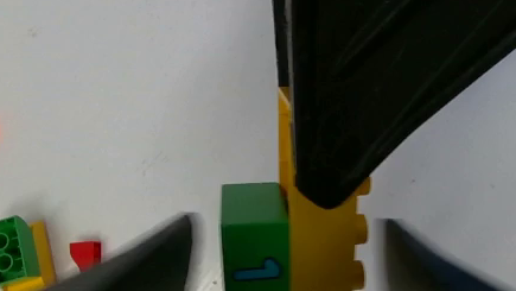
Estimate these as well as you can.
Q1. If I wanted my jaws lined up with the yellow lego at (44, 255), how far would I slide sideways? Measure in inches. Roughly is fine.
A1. From here, 8 inches left.

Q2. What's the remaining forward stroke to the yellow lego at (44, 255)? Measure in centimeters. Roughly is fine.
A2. 10 centimeters in the pointing direction.

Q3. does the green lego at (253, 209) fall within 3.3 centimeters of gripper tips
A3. Yes

